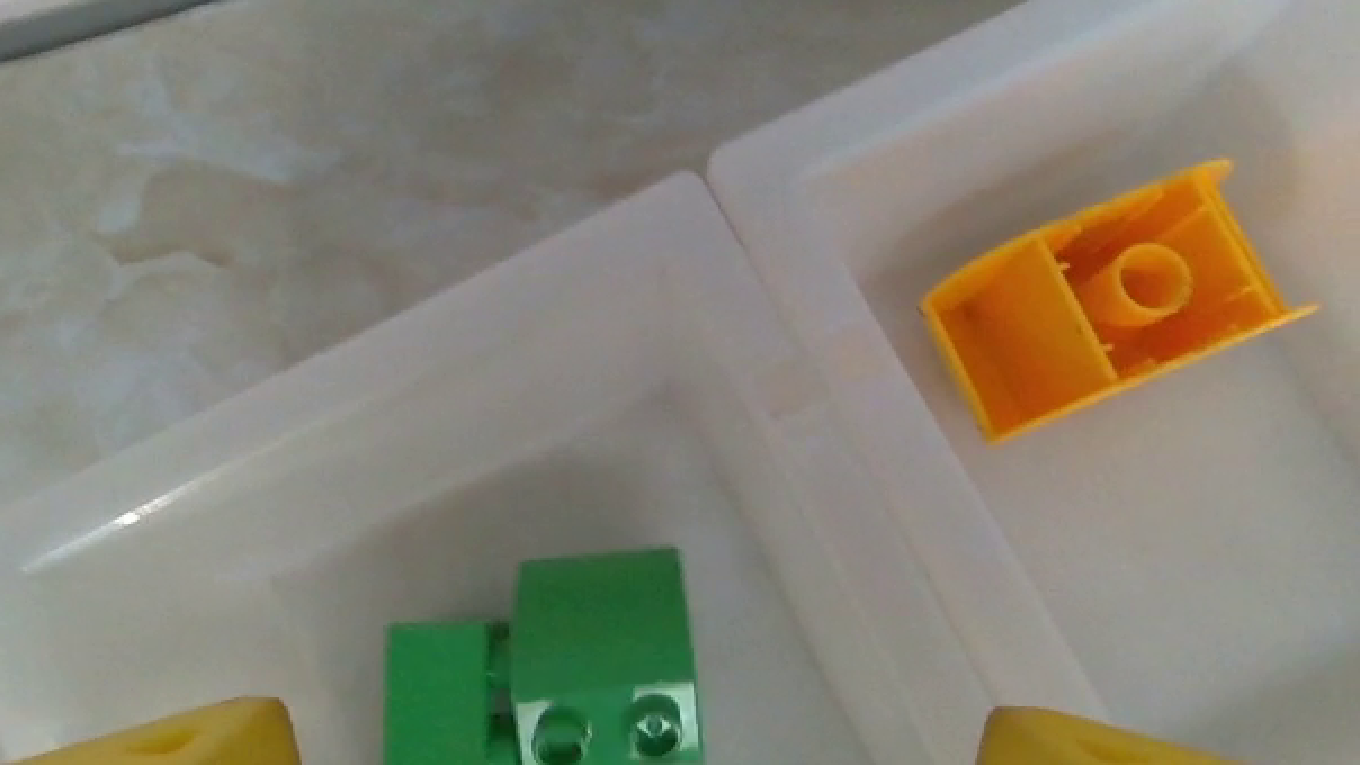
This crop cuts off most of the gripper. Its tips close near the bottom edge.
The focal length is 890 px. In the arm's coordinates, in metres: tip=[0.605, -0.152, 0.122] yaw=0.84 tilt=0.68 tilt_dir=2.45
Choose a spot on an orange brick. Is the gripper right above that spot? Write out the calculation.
Orange brick: at (1117, 293)
Going straight down, the gripper lands at: (645, 701)
Error right in the picture ≈ 0.082 m
Error up in the picture ≈ 0.070 m
Picture right, in the arm's axes = (cos(yaw), sin(yaw)) = (cos(0.84), sin(0.84)) = (0.667, 0.745)
Picture up, in the arm's axes = (-sin(yaw), cos(yaw)) = (-0.745, 0.667)
Move = error right * picture right + error up * picture up = 0.082 * (0.667, 0.745) + 0.070 * (-0.745, 0.667) = (0.003, 0.108) m
Goal = tip + move = (0.605, -0.152) + (0.003, 0.108) = (0.608, -0.044) m
Distance to move = sqrt(0.003^2 + 0.108^2) = 0.108 m
Lined up (within 0.02 m)? 0.108 >= 0.02, so no
